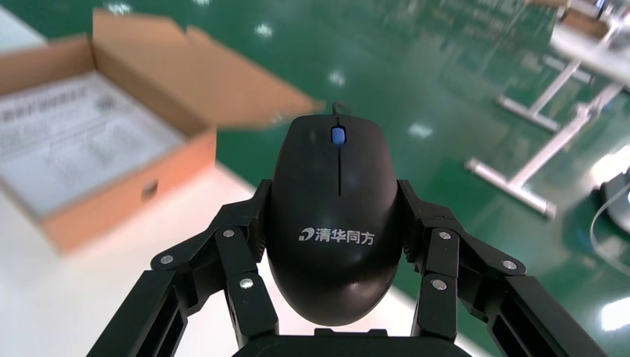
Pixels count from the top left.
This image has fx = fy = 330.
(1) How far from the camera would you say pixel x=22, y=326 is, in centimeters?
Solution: It's about 24.0 cm away.
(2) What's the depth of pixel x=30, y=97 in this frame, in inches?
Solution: Estimated at 14.8 in.
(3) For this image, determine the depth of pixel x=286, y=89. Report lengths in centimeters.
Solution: Looks like 51.6 cm.
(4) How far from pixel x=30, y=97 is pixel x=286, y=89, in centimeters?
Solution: The distance is about 32.3 cm.
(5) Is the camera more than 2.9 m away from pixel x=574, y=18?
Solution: No.
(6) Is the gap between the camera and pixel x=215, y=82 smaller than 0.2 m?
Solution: No.
